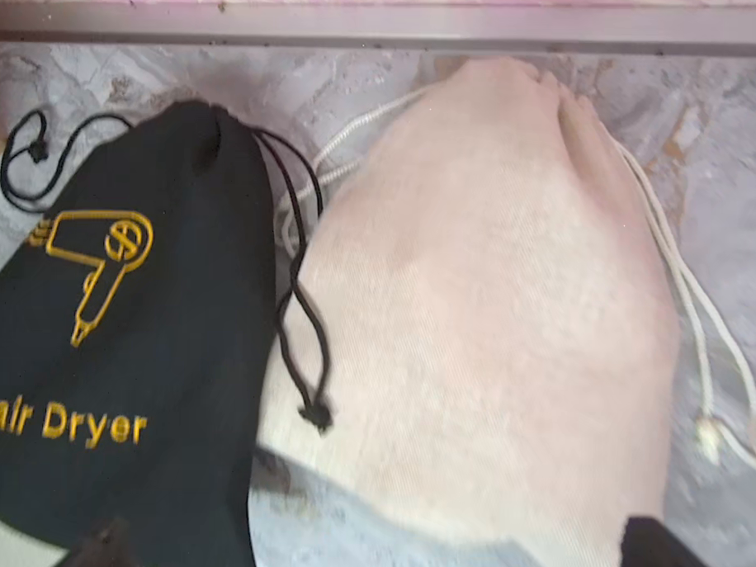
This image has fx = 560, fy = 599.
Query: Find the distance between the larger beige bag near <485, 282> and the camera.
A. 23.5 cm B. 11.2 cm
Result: A
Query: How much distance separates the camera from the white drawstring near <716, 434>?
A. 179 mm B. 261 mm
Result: B
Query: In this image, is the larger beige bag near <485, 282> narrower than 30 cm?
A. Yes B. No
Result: A
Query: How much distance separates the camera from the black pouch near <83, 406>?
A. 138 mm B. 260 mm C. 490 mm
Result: B
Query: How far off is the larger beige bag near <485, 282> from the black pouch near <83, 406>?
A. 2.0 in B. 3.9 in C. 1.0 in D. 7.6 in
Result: D
